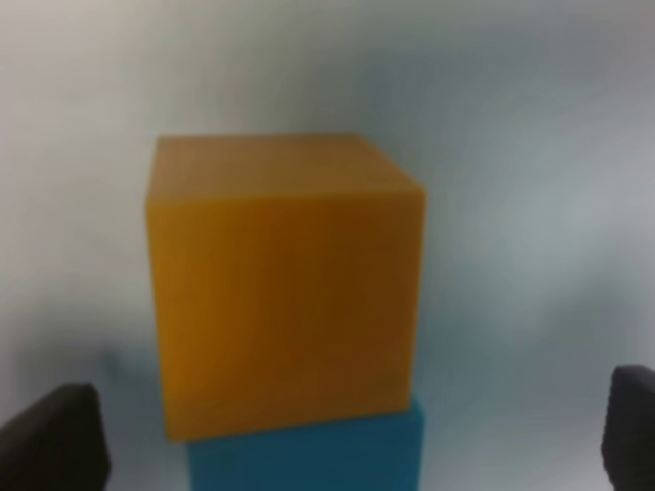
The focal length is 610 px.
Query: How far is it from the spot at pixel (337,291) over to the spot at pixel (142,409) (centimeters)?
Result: 6.5 cm.
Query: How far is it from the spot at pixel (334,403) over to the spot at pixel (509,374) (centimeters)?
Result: 7.0 cm.
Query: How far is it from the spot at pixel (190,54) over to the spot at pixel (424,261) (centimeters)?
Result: 6.7 cm.
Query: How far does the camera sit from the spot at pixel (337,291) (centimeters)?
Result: 10.0 cm.
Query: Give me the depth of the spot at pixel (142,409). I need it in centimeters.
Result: 13.9 cm.
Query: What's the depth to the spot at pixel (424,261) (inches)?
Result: 5.6 in.
